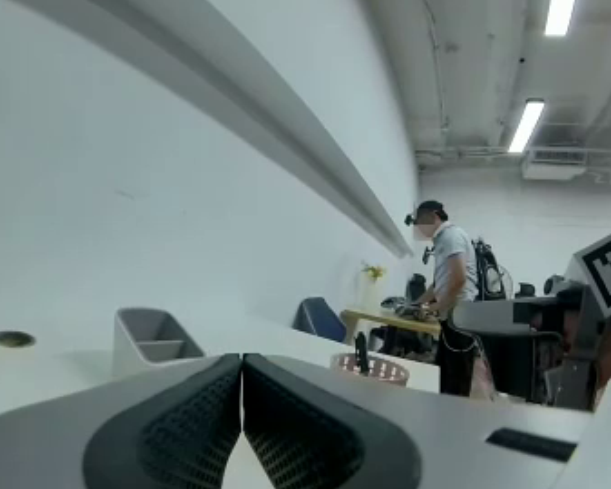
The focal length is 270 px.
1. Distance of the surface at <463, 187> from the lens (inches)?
194.0
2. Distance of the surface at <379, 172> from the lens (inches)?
77.6
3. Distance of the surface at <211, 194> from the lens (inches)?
29.2
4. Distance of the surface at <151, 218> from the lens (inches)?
22.4
